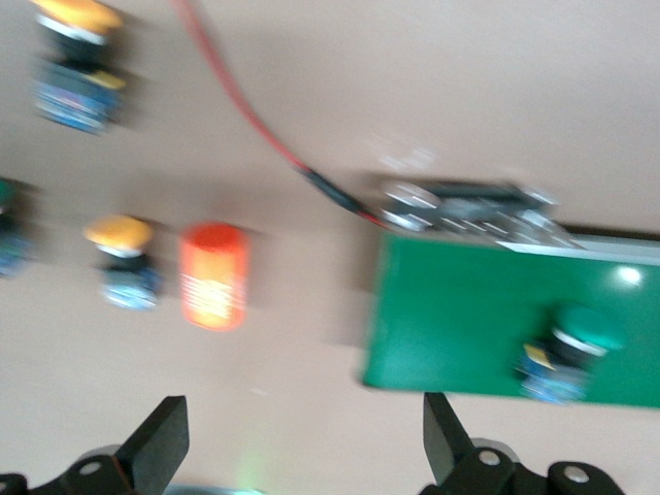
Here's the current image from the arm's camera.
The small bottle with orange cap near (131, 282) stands 3.2 centimeters high.
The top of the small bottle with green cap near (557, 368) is 8.5 centimeters above the table.
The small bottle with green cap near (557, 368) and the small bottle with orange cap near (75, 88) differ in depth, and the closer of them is the small bottle with orange cap.
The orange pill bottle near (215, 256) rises 4.4 centimeters from the table.
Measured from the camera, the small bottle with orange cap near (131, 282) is 34.0 centimeters away.
